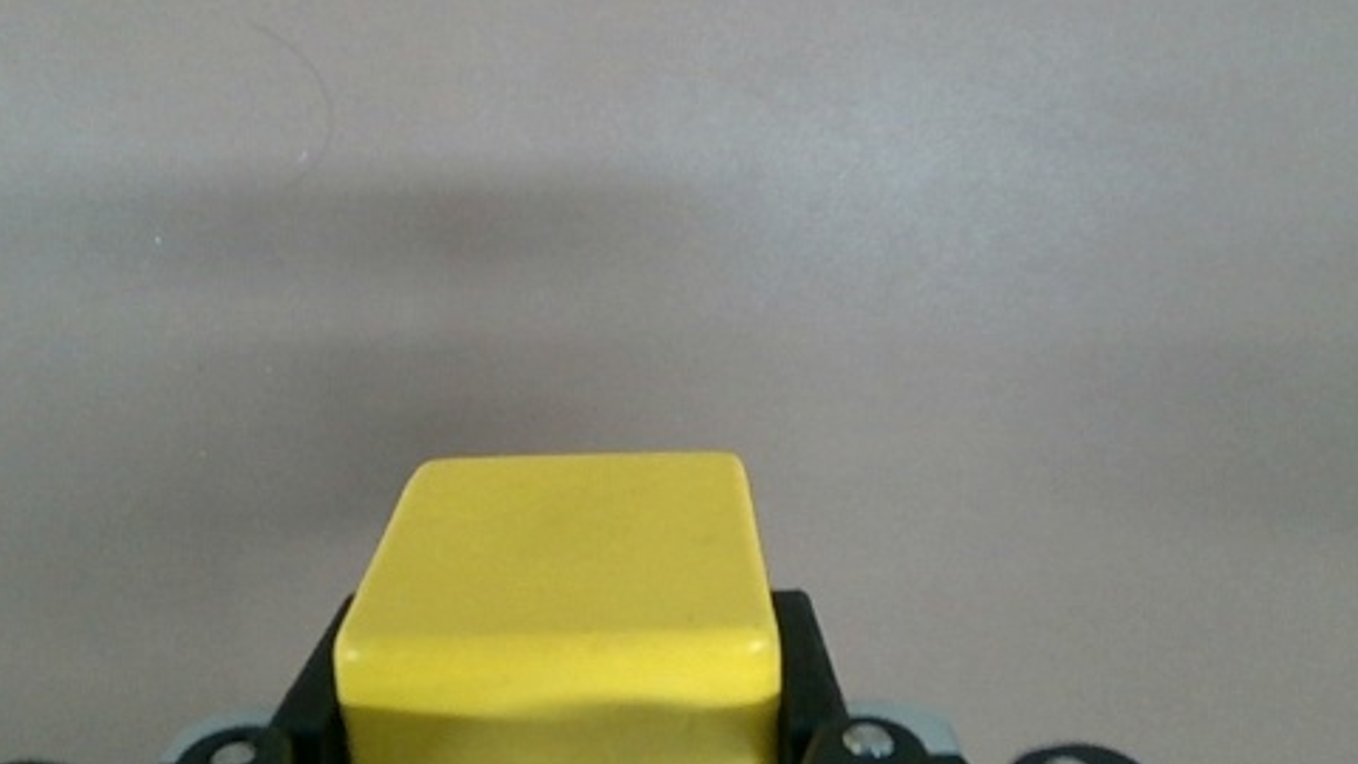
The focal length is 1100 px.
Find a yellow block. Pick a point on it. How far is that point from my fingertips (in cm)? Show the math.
Where the fingertips would meet: pixel (577, 643), depth ≈ 16.4 cm
Yellow block: pixel (558, 649), depth ≈ 11.8 cm
Forward = object depth - fingertip depth = 11.8 - 16.4 = -4.6 cm
Right of the fingertips ≈ 0.1 cm
Down from the fingertips ≈ -1.6 cm
Straight-line distance = √(forward² + right² + down²) = √((-4.6)² + 0.1² + (-1.6)²) = 4.9 cm
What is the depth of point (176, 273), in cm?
37.6
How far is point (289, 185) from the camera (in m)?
0.374
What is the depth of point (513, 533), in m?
0.141
